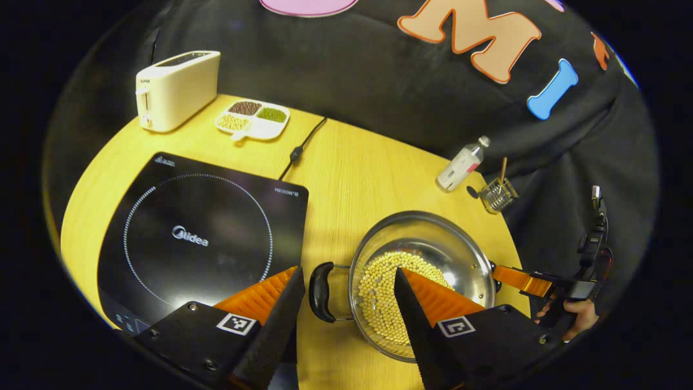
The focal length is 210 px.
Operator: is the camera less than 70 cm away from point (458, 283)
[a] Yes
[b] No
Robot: a
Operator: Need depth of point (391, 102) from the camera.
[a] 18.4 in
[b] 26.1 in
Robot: a
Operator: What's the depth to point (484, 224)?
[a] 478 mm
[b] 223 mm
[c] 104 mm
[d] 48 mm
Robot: a
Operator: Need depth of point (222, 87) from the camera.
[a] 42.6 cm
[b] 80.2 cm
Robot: a
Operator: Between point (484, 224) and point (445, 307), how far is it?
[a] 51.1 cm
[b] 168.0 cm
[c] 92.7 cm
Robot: a
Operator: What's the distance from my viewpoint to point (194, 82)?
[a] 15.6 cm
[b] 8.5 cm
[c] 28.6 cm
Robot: c
